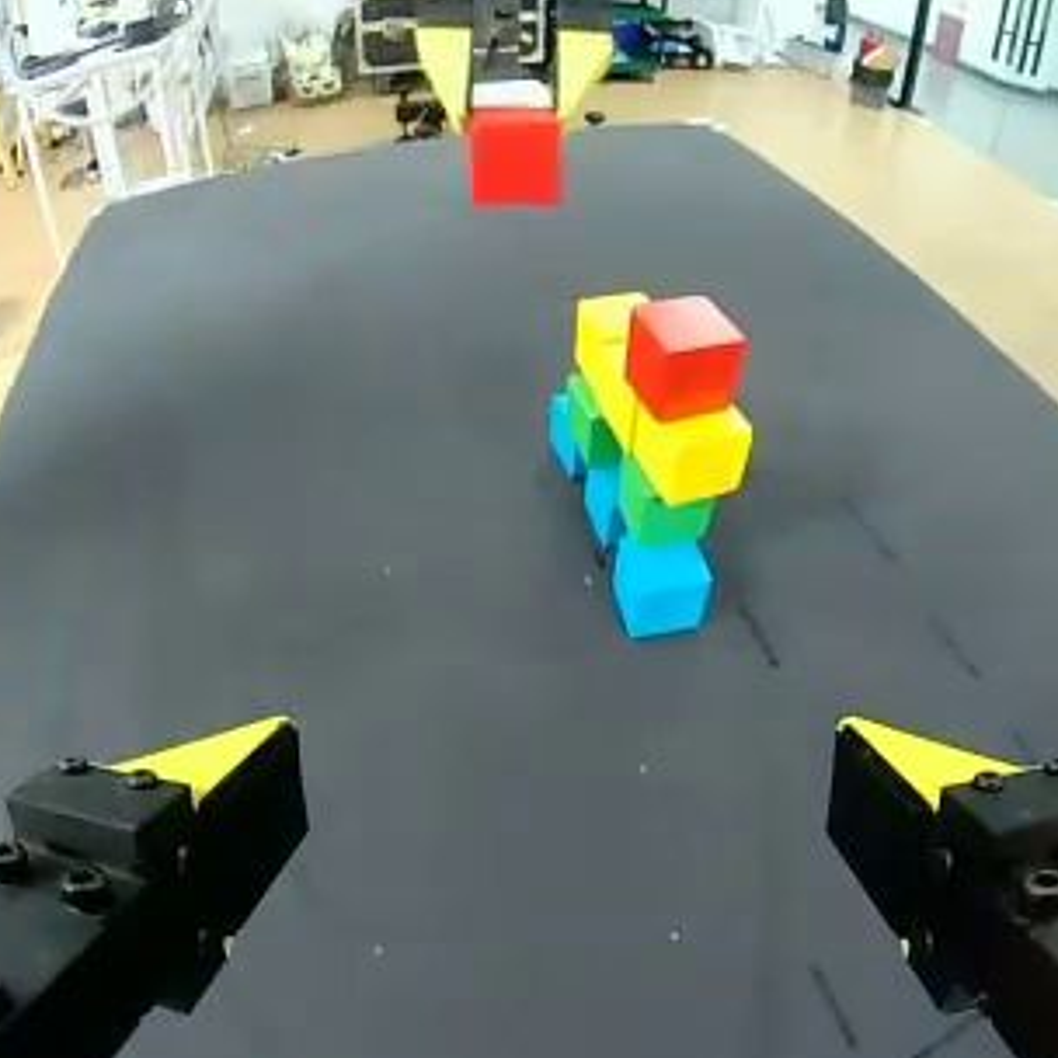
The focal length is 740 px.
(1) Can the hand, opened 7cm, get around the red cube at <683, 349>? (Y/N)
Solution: Y
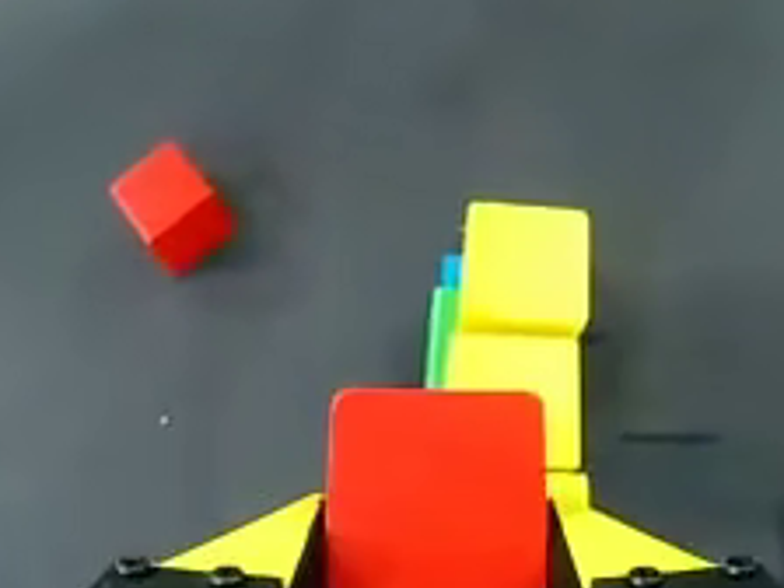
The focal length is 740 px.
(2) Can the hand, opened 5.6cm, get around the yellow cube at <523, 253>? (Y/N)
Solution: Y
